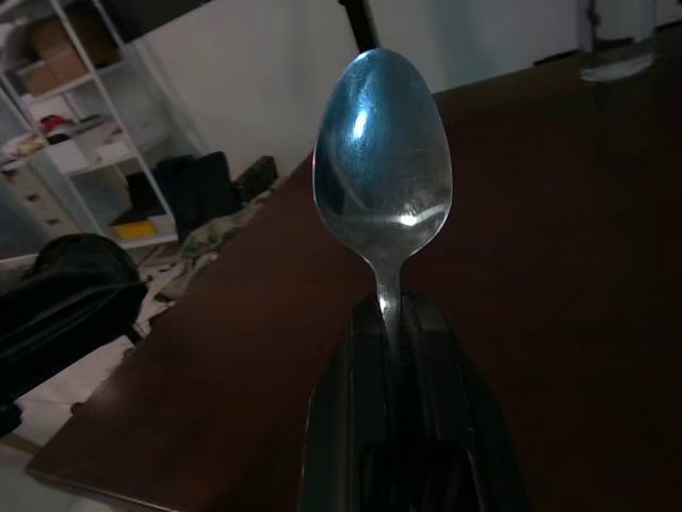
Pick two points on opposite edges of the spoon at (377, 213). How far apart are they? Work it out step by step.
Actual size ~ 3.7 cm
Edges: (319, 213), (447, 213)
Size in the image = 447 - 319 = 128 px
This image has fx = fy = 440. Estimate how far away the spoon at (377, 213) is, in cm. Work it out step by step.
Depth = focal length * actual size / size in the image = 440 * 3.7 / 128 = 12.7 cm
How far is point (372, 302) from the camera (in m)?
0.099
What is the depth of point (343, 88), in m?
0.129
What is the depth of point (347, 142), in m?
0.124
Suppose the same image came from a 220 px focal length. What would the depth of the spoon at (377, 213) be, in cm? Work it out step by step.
Depth = focal length * actual size / size in the image = 220 * 3.7 / 128 = 6.4 cm
